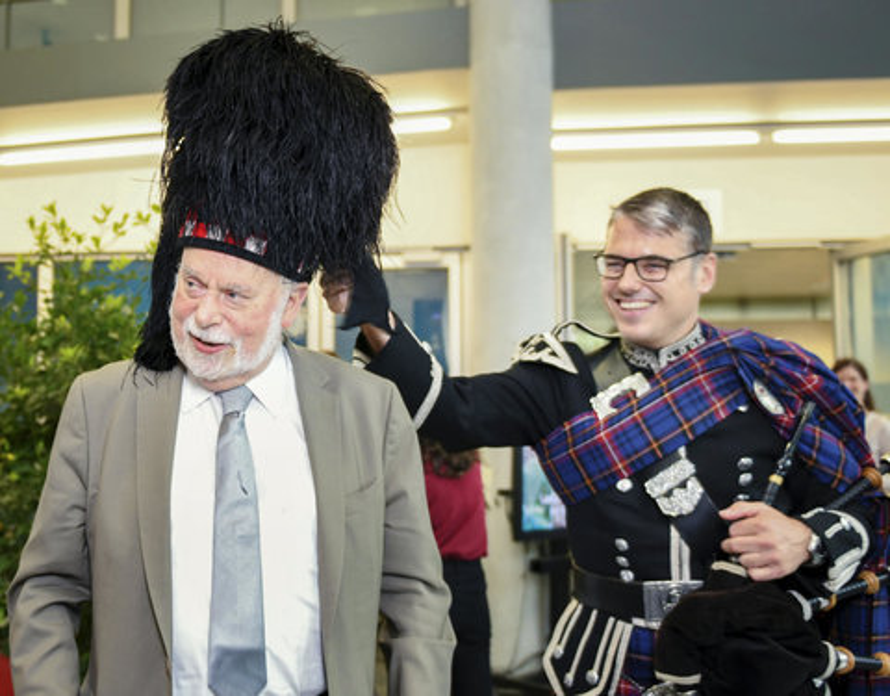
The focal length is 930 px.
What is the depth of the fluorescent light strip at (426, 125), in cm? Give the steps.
Edges: (393, 127), (452, 121)
Real size ≈ 36.0 cm
Size in the image = sqrt((452 - 393)^2 + (127 - 121)^2) = 59 px
Depth = focal length * real size / size in the image = 930 * 36.0 / 59 = 567.5 cm
